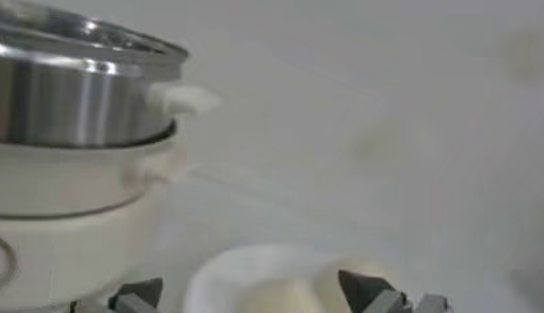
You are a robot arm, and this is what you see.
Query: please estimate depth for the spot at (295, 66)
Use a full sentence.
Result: As far as I can tell, the spot at (295, 66) is 27.1 inches from the camera.
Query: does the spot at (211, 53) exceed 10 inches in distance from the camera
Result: Yes
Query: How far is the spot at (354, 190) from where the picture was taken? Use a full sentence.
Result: In this image, the depth of the spot at (354, 190) is roughly 27.5 inches.
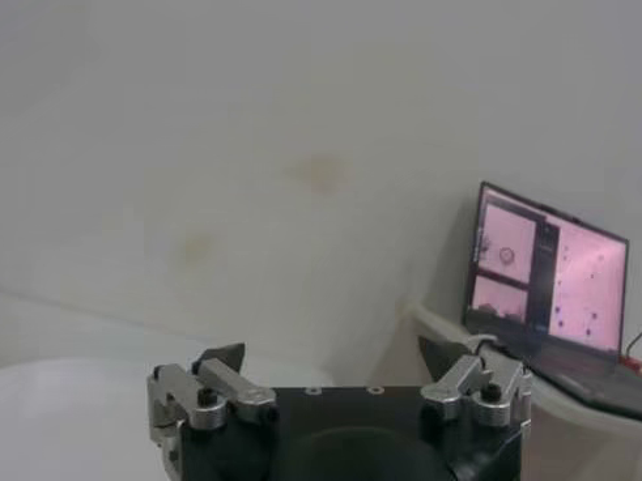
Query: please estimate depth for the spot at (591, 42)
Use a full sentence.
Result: As far as I can tell, the spot at (591, 42) is 33.1 inches from the camera.
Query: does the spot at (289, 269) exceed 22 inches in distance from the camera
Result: Yes
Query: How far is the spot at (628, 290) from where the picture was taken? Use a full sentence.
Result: In this image, the depth of the spot at (628, 290) is roughly 36.6 inches.
